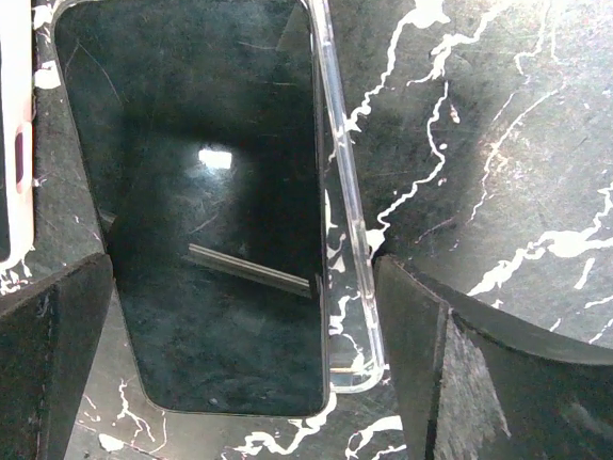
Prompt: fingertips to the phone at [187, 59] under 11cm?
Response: yep

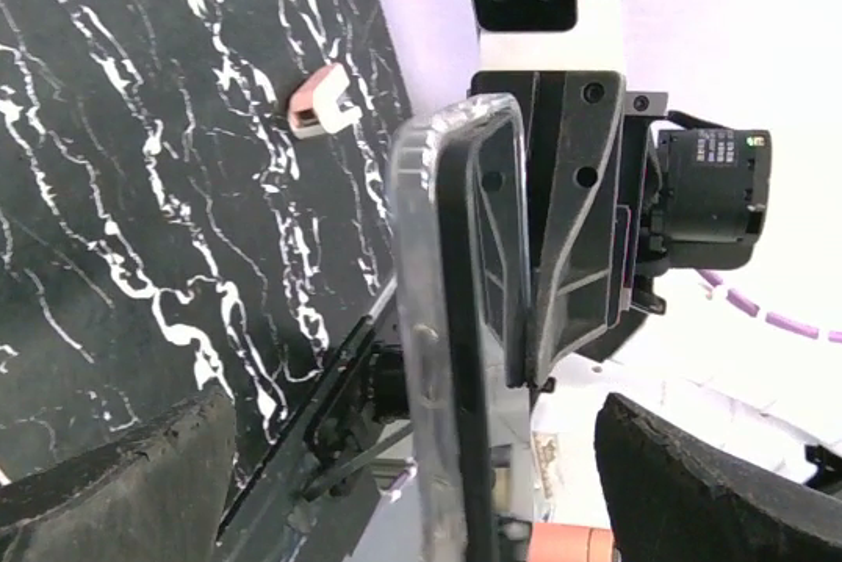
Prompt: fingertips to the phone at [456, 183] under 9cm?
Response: yep

